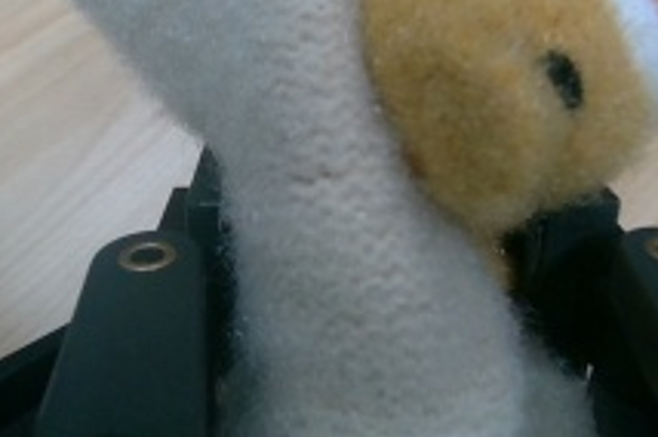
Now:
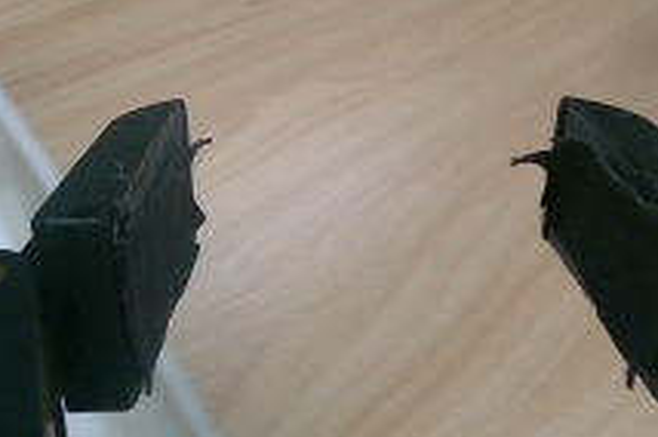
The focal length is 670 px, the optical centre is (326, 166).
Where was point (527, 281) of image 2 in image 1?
hidden
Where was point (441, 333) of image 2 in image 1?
hidden
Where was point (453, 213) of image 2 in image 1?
hidden
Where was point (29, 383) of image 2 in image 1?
on the gripper
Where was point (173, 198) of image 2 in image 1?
on the gripper
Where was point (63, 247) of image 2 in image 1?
on the gripper
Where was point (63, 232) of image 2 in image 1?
on the gripper
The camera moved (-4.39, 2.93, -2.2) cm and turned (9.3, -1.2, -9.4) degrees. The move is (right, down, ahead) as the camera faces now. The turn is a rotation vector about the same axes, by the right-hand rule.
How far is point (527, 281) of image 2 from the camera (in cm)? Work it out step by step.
In image 1: hidden, so can't triangulate
Estimated depth ≈ 28.8 cm
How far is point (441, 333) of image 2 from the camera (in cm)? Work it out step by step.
In image 1: hidden, so can't triangulate
Estimated depth ≈ 26.8 cm
